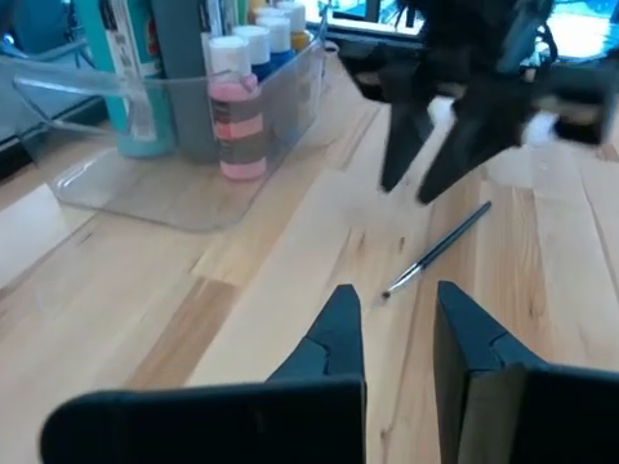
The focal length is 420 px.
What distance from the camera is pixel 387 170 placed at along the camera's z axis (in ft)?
0.884

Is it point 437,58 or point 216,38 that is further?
point 216,38

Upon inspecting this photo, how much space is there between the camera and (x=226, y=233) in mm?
293

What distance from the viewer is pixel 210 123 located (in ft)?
0.881

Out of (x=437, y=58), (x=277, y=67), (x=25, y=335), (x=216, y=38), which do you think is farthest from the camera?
(x=277, y=67)

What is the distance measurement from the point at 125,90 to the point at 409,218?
0.650 ft

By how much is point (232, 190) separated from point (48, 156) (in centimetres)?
12.2

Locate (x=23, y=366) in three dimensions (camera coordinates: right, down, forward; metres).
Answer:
(-0.139, 0.066, 0.216)

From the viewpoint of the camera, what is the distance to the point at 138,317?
9.38 inches

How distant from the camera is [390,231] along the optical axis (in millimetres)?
294

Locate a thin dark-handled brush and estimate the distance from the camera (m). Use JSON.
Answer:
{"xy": [439, 249], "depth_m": 0.276}

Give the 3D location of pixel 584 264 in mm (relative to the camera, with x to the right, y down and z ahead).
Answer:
(185, 22, 264)

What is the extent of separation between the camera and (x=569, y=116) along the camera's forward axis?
22.5 centimetres

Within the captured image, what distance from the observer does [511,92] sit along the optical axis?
0.226 metres

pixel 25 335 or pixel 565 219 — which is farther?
pixel 565 219

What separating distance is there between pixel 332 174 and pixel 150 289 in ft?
0.555

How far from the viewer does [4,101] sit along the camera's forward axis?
0.269m

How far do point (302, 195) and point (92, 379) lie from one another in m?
0.184
